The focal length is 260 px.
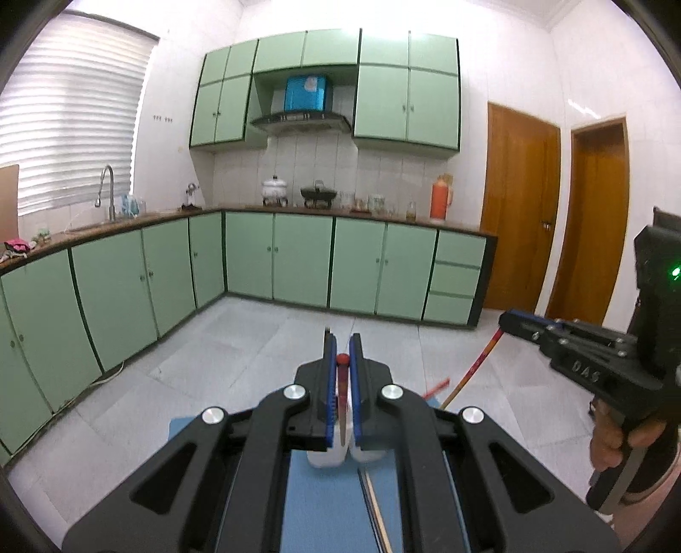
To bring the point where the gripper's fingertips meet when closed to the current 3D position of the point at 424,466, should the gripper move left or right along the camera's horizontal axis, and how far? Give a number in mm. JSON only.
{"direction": "right", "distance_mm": 19}

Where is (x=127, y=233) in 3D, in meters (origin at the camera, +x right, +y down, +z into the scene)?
(-1.129, -0.239, 1.015)

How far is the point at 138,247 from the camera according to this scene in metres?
1.12

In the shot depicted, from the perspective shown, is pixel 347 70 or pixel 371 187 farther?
pixel 371 187

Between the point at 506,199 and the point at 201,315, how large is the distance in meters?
2.79

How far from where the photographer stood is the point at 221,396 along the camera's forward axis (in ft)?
3.52

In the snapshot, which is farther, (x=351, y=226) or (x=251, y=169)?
(x=251, y=169)

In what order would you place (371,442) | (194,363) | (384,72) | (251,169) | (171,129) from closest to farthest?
(371,442)
(194,363)
(384,72)
(171,129)
(251,169)

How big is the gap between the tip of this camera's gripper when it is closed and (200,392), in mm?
1267

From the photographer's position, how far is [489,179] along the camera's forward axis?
1.96m

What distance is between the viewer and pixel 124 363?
1079mm

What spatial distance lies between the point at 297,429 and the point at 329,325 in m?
1.83

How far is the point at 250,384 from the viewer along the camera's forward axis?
1.19m

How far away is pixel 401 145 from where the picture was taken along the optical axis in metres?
1.76

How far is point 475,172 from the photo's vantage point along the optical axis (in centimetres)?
197.8

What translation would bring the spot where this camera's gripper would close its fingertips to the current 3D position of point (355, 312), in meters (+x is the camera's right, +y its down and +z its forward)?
(0.106, 0.234, 1.920)

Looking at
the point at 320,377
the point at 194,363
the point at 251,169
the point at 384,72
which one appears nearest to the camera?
the point at 320,377

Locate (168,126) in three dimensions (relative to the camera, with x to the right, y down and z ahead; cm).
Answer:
(-147.7, -129.7, 157.6)

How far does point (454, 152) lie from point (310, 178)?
128.2 centimetres

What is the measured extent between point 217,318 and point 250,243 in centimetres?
64.5

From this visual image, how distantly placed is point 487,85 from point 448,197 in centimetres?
137.1

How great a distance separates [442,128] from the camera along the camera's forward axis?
1.54m

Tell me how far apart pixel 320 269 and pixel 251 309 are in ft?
2.13

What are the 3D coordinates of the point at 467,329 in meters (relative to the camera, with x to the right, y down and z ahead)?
(1.016, 0.414, 1.915)

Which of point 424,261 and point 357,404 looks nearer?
point 357,404

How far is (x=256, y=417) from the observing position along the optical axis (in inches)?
2.43

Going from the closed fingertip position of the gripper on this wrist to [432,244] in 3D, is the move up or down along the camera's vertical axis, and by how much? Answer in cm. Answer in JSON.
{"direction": "up", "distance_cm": 27.3}
